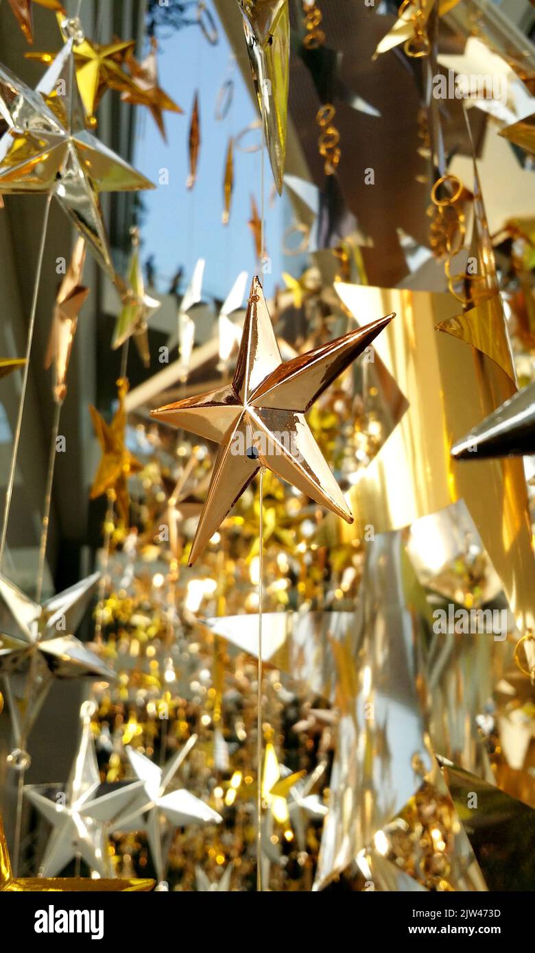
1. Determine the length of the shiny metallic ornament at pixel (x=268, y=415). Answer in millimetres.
144 mm
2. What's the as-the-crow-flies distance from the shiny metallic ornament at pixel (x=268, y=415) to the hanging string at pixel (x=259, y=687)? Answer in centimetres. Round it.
13 cm
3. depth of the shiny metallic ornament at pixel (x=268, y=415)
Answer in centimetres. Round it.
61 cm
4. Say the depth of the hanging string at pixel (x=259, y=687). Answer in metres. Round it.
0.60 m
